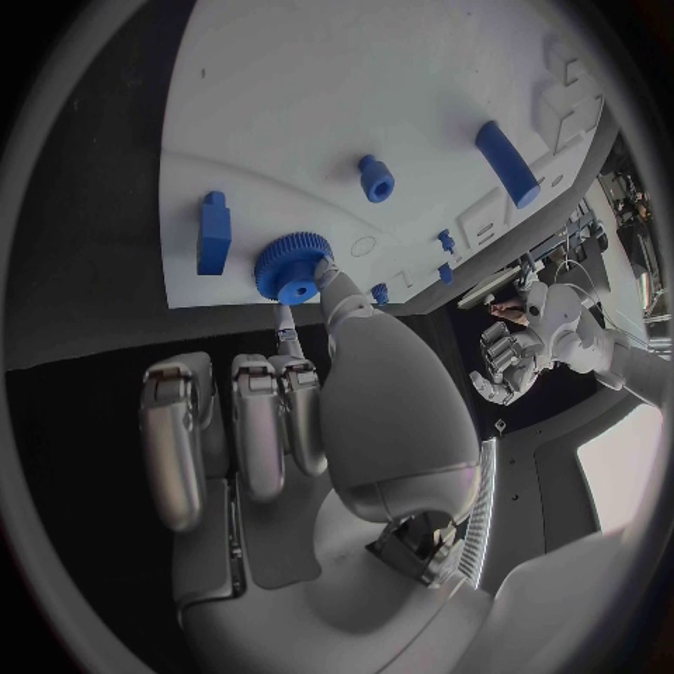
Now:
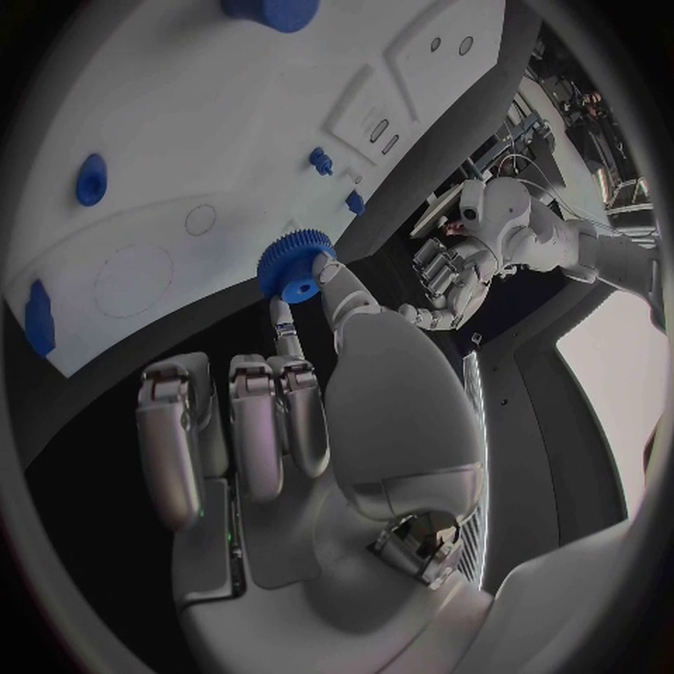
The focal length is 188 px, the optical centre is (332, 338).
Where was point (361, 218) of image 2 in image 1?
[440, 285]
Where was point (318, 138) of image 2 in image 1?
[450, 224]
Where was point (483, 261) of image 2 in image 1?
[539, 354]
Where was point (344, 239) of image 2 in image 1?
[416, 298]
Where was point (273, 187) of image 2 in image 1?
[410, 245]
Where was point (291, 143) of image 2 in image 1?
[437, 222]
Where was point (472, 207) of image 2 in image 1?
[537, 306]
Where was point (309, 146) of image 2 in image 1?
[442, 227]
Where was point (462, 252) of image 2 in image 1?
[520, 339]
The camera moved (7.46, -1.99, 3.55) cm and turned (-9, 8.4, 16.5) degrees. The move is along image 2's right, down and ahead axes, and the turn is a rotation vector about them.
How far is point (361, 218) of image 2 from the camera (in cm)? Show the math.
Same point in image 1: (440, 285)
Lens distortion: too large to triangulate
Depth ≈ 33.2 cm
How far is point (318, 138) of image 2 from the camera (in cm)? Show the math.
Same point in image 1: (450, 224)
Lens distortion: too large to triangulate
Depth ≈ 11.6 cm
